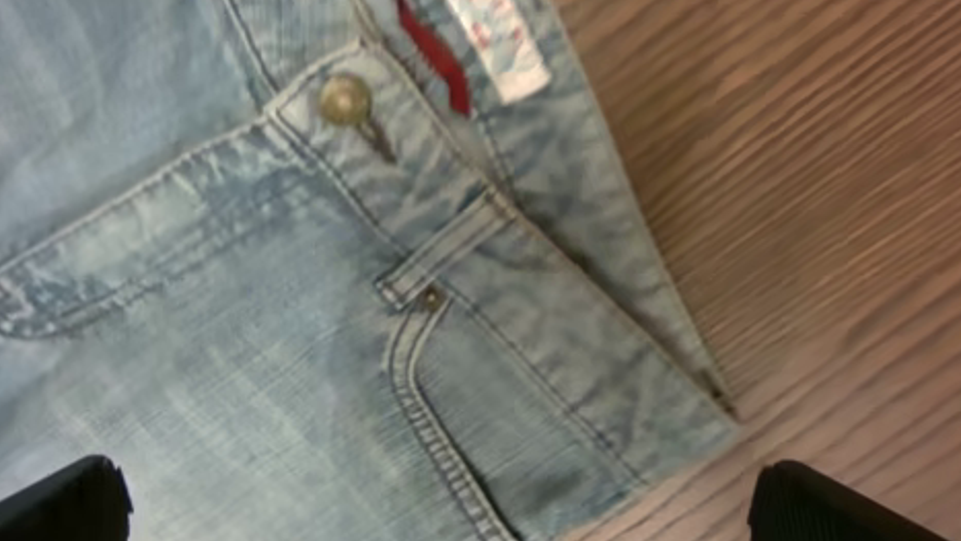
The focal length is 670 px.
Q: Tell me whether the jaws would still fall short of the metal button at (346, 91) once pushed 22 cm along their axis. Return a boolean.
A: False
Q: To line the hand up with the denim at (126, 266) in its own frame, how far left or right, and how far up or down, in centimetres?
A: Aligning the claw with the denim at (126, 266) in the gripper's frame takes 12.0 cm left and 4.0 cm down.
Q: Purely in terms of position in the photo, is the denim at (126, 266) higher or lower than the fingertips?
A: In the photo, the denim at (126, 266) appears higher than the fingertips.
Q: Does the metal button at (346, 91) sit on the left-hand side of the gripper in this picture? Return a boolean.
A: True
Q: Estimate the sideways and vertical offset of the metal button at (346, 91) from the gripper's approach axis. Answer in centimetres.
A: Move the gripper 3.3 cm left and 2.5 cm up.
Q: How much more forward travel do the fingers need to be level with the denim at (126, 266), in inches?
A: Roughly 6.1 in ahead of the tips.
